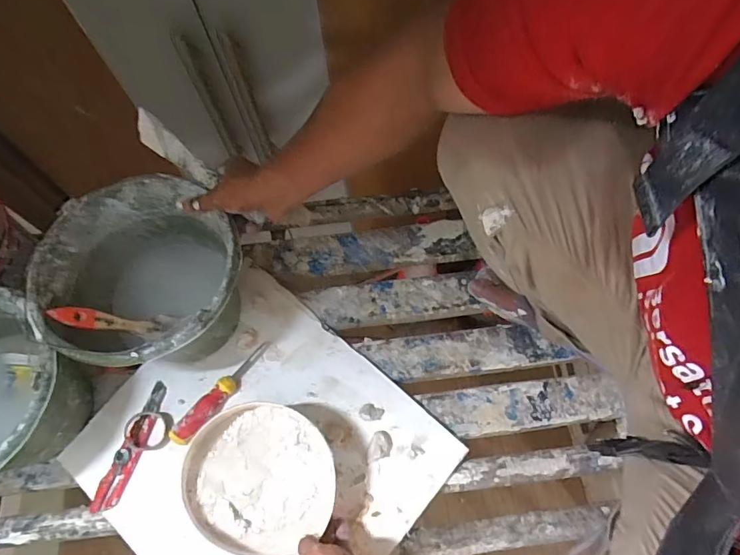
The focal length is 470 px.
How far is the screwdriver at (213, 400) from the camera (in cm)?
67.8
